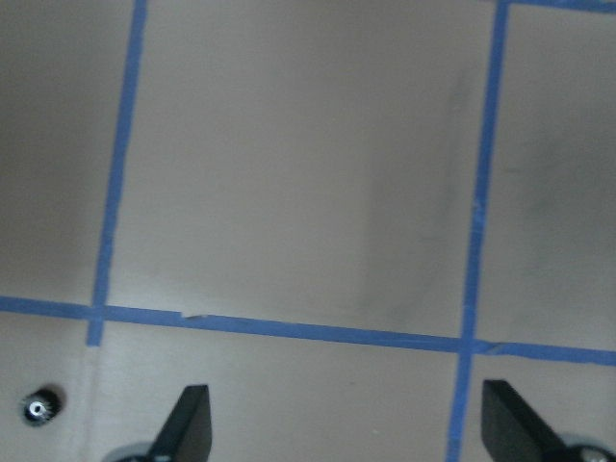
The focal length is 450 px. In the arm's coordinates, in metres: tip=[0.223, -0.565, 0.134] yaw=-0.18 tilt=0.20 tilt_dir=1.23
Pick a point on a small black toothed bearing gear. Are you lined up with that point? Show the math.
Small black toothed bearing gear: at (41, 404)
Going straight down, the gripper lands at: (322, 336)
Gap right in the picture ≈ -0.184 m
Gap up in the picture ≈ -0.040 m
Picture right, in the arm's axes = (cos(yaw), sin(yaw)) = (cos(-0.18), sin(-0.18)) = (0.984, -0.179)
Picture up, in the arm's axes = (-sin(yaw), cos(yaw)) = (0.179, 0.984)
Move = gap right × picture right + gap up × picture up = -0.184 × (0.984, -0.179) + (-0.040) × (0.179, 0.984) = (-0.188, -0.006) m
Goal = tip + move = (0.223, -0.565) + (-0.188, -0.006) = (0.035, -0.571) m
Length of the move = √((-0.188)² + (-0.006)²) = 0.188 m
Lined up (within 0.02 m)? 0.188 ≥ 0.02, so no
